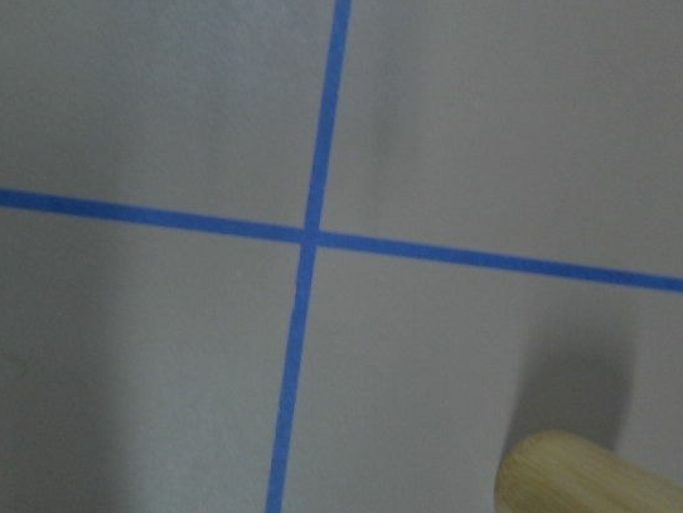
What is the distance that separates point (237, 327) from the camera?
0.351 m

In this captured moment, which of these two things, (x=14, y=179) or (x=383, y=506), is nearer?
(x=14, y=179)

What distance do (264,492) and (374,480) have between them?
71mm

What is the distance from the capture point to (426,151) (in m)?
0.375

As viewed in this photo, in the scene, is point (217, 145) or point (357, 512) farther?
point (357, 512)

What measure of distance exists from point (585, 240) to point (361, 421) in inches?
7.64

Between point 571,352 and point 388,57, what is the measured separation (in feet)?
0.755

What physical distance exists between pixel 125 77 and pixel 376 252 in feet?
0.597

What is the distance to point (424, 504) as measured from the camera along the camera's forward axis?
14.94 inches

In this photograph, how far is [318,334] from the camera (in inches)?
14.26

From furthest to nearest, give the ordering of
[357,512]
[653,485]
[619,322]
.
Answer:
[619,322] → [357,512] → [653,485]

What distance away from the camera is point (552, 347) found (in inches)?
15.62

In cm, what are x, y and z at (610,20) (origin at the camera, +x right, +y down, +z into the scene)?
(18.1, -15.9, 40.2)

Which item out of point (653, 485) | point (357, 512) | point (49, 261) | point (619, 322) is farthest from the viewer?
point (619, 322)

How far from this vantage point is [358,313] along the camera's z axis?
0.368 metres

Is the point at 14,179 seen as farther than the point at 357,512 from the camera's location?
No

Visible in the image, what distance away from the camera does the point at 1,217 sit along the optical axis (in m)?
0.322

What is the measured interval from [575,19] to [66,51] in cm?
32.3

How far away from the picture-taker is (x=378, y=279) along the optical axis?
37.0 cm

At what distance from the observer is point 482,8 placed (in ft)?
1.252

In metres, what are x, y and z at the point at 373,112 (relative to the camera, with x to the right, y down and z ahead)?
(0.020, -0.090, 0.367)

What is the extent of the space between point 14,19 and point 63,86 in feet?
0.146

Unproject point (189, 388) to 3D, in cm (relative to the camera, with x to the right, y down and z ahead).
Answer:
(-9.1, 8.0, 34.6)
